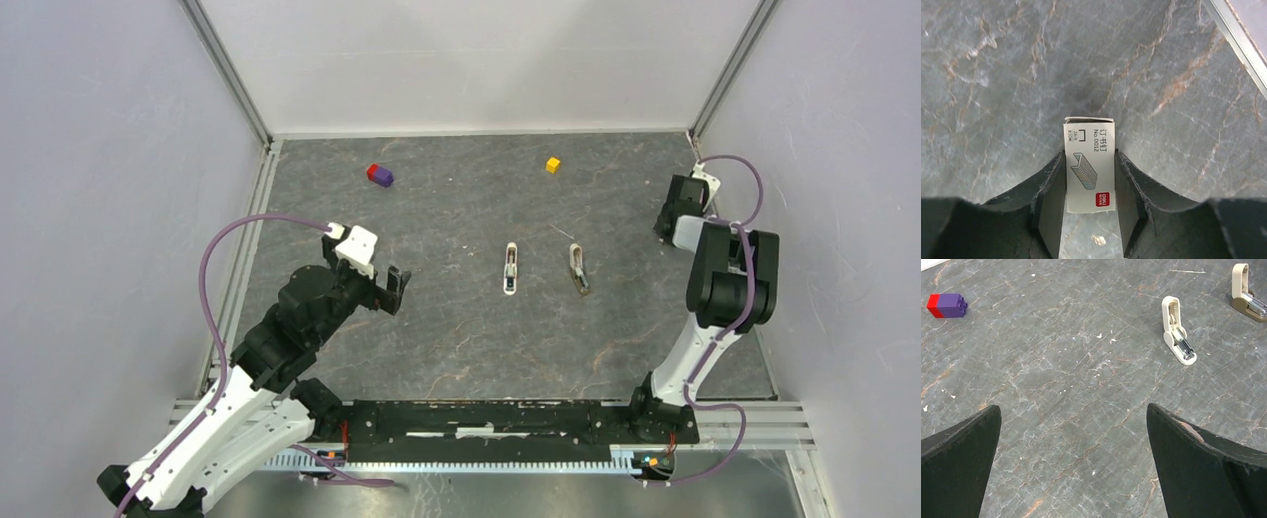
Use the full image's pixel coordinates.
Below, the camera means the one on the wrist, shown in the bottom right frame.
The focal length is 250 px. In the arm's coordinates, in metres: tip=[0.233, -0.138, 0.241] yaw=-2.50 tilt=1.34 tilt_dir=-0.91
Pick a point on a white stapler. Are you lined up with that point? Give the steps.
White stapler: at (1177, 331)
Going straight down, the gripper lands at: (1087, 464)
Gap right in the picture ≈ 0.153 m
Gap up in the picture ≈ 0.201 m
Picture right, in the arm's axes = (cos(yaw), sin(yaw)) = (cos(-2.50), sin(-2.50)) = (-0.801, -0.598)
Picture up, in the arm's axes = (-sin(yaw), cos(yaw)) = (0.598, -0.801)
Move = gap right · picture right + gap up · picture up = 0.153 · (-0.801, -0.598) + 0.201 · (0.598, -0.801) = (-0.002, -0.252) m
Target = tip + move = (0.233, -0.138) + (-0.002, -0.252) = (0.231, -0.390) m
Length of the move = √((-0.002)² + (-0.252)²) = 0.252 m
Lined up (within 0.02 m)? 0.252 ≥ 0.02, so no
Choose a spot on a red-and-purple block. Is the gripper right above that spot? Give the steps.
Red-and-purple block: at (946, 305)
Going straight down, the gripper lands at: (1087, 464)
Gap right in the picture ≈ -0.247 m
Gap up in the picture ≈ 0.274 m
Picture right, in the arm's axes = (cos(yaw), sin(yaw)) = (cos(-2.50), sin(-2.50)) = (-0.801, -0.598)
Picture up, in the arm's axes = (-sin(yaw), cos(yaw)) = (0.598, -0.801)
Move = gap right · picture right + gap up · picture up = -0.247 · (-0.801, -0.598) + 0.274 · (0.598, -0.801) = (0.362, -0.072) m
Target = tip + move = (0.233, -0.138) + (0.362, -0.072) = (0.595, -0.210) m
Length of the move = √(0.362² + (-0.072)²) = 0.369 m
Lined up (within 0.02 m)? 0.369 ≥ 0.02, so no
